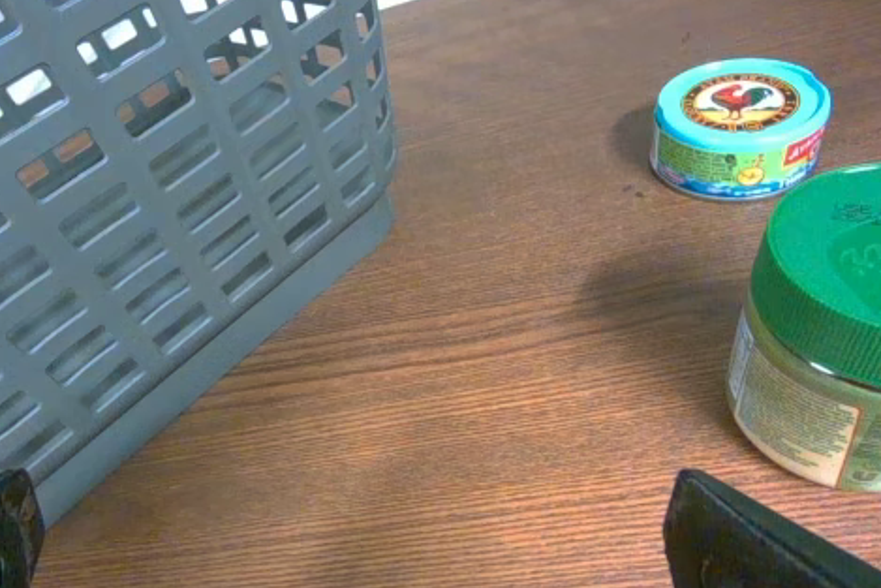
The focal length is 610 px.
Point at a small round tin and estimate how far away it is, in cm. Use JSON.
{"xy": [742, 108], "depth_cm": 28.9}
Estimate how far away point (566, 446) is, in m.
0.23
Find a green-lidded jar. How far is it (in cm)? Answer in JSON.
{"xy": [846, 354], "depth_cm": 15.6}
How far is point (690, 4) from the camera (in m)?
0.43
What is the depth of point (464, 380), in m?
0.27
